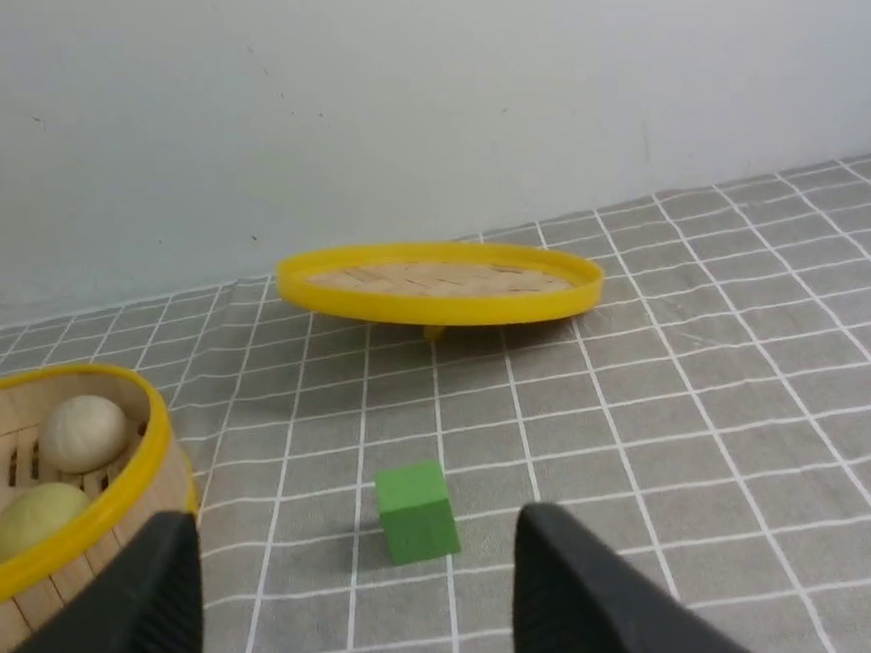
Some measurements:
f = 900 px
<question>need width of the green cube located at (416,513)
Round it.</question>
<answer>3 cm wide.</answer>
